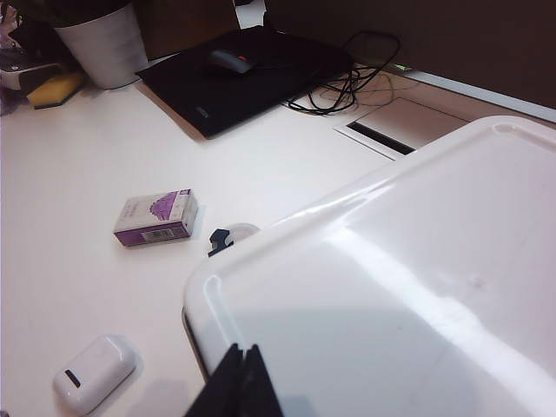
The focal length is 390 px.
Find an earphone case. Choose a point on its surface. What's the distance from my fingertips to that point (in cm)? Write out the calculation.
Where the fingertips would meet: at (246, 360), depth ≈ 9.6 cm
Earphone case: at (95, 373), depth ≈ 29.0 cm
Ahead = object depth - fingertip depth = 29.0 - 9.6 = 19.4 cm
Right of the fingertips ≈ -12.8 cm
Down from the fingertips ≈ 8.5 cm
Straight-line distance = √(ahead² + right² + down²) = √(19.4² + (-12.8)² + 8.5²) = 24.7 cm
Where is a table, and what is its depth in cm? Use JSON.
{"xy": [79, 261], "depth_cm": 42.5}
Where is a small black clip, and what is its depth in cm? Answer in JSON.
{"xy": [216, 238], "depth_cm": 37.7}
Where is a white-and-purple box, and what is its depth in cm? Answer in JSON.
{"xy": [155, 217], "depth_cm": 40.9}
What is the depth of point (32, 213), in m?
0.520
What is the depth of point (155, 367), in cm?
30.8
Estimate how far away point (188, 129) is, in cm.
61.1
